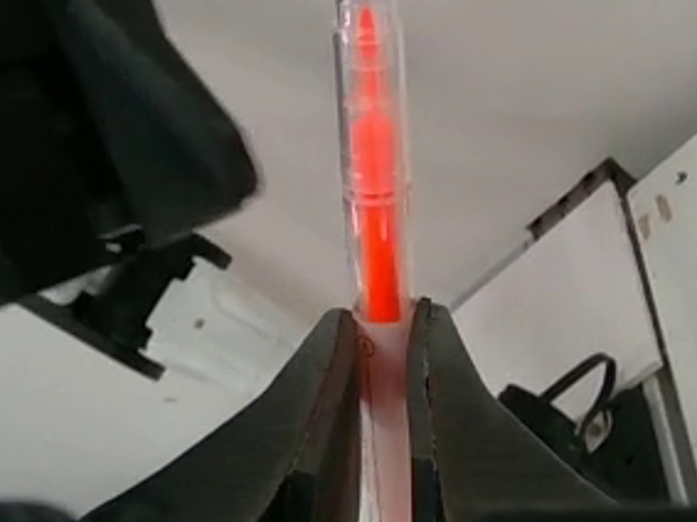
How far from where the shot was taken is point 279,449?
9.1 cm

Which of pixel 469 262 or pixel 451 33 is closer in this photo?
pixel 451 33

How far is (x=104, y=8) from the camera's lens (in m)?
0.19

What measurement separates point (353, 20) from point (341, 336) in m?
0.04

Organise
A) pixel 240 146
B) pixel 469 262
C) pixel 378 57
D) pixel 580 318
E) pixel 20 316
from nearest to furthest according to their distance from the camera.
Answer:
pixel 378 57, pixel 240 146, pixel 580 318, pixel 469 262, pixel 20 316

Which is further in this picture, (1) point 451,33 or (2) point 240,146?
(1) point 451,33

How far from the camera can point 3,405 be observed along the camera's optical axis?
98.7 centimetres

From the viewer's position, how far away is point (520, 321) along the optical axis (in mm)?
729

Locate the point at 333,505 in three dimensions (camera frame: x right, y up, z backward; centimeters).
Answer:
(-0.1, -1.9, -7.8)

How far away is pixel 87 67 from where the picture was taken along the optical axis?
20.6 cm

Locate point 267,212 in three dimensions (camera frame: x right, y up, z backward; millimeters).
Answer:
(-65, 40, -797)

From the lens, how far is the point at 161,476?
87mm

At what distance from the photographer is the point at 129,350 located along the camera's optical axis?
1.912ft

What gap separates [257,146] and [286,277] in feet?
0.44

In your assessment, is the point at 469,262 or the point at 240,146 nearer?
the point at 240,146

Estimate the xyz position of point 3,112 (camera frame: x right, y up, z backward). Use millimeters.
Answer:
(-72, 31, -208)

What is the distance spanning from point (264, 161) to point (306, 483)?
69.0cm

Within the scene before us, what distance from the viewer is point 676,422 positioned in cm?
54.4

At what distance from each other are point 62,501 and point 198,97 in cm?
98.8

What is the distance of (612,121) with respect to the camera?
2.338 feet

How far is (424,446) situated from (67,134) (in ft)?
0.48

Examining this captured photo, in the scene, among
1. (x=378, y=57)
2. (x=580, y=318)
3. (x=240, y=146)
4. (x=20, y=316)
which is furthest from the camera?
(x=20, y=316)
